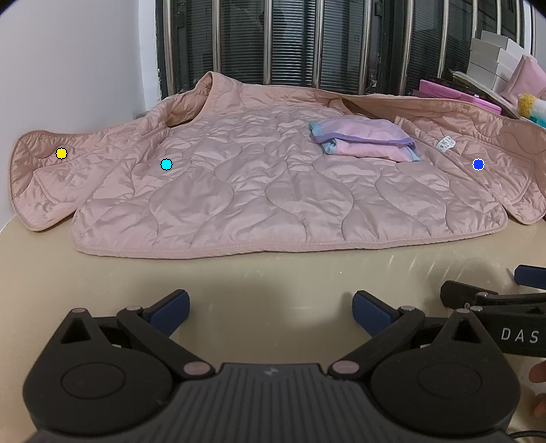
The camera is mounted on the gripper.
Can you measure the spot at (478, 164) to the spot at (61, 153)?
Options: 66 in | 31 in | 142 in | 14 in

31 in

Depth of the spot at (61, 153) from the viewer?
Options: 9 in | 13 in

13 in

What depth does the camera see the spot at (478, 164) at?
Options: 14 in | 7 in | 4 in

14 in

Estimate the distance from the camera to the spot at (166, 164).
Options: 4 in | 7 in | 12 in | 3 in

12 in

